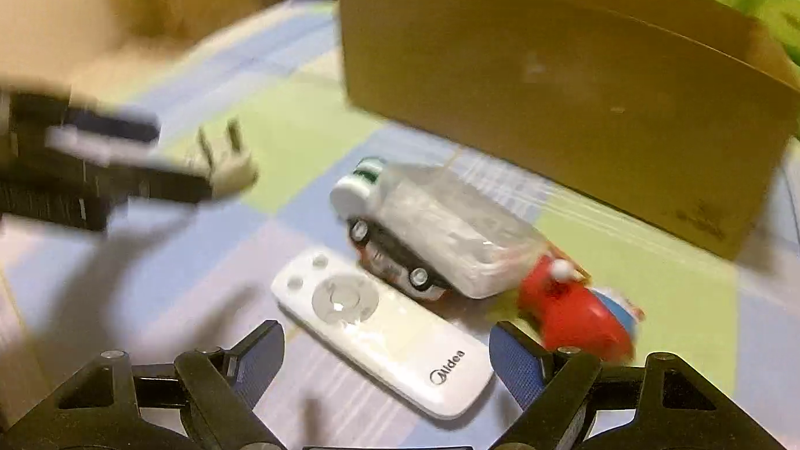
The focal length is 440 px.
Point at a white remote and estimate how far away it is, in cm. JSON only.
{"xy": [438, 366], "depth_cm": 17.6}
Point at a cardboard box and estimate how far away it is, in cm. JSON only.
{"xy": [612, 81], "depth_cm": 21.3}
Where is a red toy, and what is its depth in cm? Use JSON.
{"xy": [573, 314], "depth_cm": 16.2}
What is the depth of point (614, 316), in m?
0.16
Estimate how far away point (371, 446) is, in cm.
16.5
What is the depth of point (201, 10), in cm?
119.8
